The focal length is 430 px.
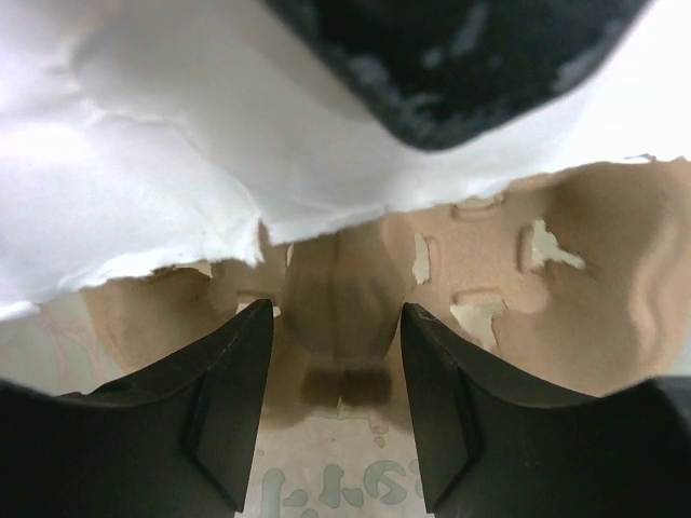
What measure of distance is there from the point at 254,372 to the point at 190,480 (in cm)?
4.8

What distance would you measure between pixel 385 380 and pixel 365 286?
3.7cm

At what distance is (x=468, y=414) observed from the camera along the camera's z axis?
7.3cm

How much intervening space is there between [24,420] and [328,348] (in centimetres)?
10.6

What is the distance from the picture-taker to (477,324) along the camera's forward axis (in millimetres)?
149

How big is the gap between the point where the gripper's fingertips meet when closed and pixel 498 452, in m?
0.09

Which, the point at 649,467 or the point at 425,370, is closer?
the point at 649,467

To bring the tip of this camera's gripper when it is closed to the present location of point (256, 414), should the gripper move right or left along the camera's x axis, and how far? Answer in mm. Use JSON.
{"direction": "left", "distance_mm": 22}

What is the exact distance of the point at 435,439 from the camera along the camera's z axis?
97mm

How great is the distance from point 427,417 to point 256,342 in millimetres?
51

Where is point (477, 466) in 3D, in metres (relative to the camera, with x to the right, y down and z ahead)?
(0.022, 0.034, 0.068)

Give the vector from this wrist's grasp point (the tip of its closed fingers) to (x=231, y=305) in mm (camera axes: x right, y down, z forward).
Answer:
(-39, -1, 10)

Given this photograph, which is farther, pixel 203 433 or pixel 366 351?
pixel 366 351

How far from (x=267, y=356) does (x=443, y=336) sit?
6.0 centimetres

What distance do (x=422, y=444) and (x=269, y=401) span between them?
5.6 cm

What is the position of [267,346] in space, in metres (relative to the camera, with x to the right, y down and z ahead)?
(-0.025, 0.029, 0.139)

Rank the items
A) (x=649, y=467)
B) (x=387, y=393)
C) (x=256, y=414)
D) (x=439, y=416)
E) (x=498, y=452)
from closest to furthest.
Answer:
1. (x=649, y=467)
2. (x=498, y=452)
3. (x=439, y=416)
4. (x=256, y=414)
5. (x=387, y=393)

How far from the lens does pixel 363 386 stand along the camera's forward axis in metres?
0.15

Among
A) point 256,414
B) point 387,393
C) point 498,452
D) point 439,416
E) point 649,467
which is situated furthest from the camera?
point 387,393

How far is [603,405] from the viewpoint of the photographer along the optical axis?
0.04 metres

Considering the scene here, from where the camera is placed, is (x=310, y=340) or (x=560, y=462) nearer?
(x=560, y=462)

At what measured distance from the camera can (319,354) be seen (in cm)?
14.2

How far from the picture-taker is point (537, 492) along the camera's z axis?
2.16 inches

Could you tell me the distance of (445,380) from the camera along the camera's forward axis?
88 millimetres

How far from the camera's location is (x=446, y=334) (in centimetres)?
11.1

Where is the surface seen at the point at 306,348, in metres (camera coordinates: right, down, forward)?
(-0.012, 0.030, 0.140)
